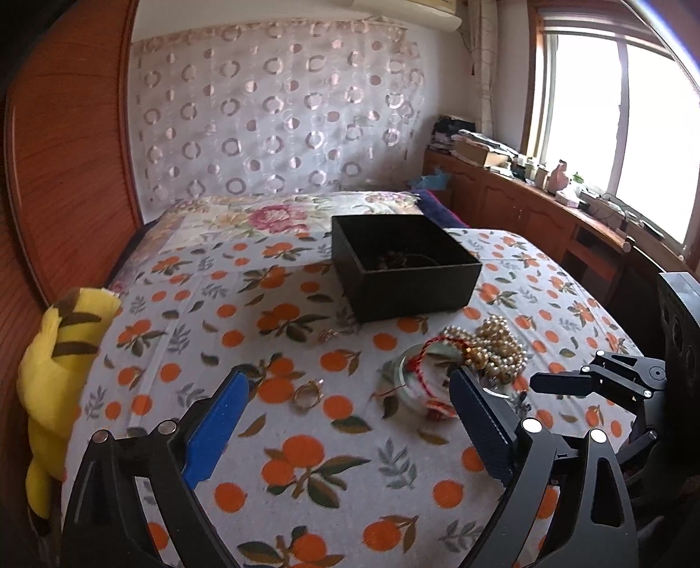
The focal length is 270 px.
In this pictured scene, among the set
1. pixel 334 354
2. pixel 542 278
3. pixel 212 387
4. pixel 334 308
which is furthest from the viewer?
pixel 542 278

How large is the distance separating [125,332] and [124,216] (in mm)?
1036

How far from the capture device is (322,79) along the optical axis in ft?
4.918

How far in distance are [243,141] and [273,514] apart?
2136 mm

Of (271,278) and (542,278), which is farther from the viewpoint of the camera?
(542,278)

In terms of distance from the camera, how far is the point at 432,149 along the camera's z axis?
1.999 meters

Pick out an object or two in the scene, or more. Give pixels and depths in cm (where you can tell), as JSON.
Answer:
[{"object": "cluttered wooden cabinet", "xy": [525, 192], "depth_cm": 121.5}, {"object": "gold ring", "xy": [309, 392]}, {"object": "red cord", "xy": [420, 380]}, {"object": "yellow plush toy", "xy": [57, 372]}, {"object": "smaller ring", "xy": [327, 335]}, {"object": "wooden headboard", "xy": [66, 153]}]

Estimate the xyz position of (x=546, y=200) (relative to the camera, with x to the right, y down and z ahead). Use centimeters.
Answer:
(105.2, -52.2, 108.9)

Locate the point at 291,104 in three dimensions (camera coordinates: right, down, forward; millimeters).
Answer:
(-431, -1424, 1572)

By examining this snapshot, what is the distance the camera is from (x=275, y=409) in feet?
0.575

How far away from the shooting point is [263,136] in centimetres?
167.0

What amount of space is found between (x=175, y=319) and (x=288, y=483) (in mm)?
198

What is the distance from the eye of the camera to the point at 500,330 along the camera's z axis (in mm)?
224

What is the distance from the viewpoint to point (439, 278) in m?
0.237

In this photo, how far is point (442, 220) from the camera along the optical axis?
1.217 meters

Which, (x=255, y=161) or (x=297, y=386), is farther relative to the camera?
(x=255, y=161)

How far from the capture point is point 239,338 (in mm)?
225

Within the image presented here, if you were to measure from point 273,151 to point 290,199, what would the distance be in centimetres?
81.6
